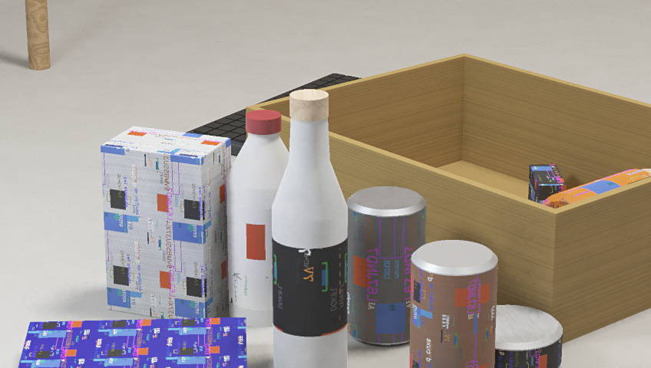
What distance separates the can at pixel (382, 262) from the camera? Answer: 1.48 metres
Distance between pixel (134, 10) and pixel (228, 146) please Answer: 1.11 metres
quick q: the bottle at pixel (254, 217) under 3 metres from the cam? Answer: yes
What depth does the camera see the box at pixel (166, 223) at? Answer: 1.53 metres
Which is nearer to us in this shot, pixel (156, 302) or pixel (160, 122)? Answer: pixel (156, 302)
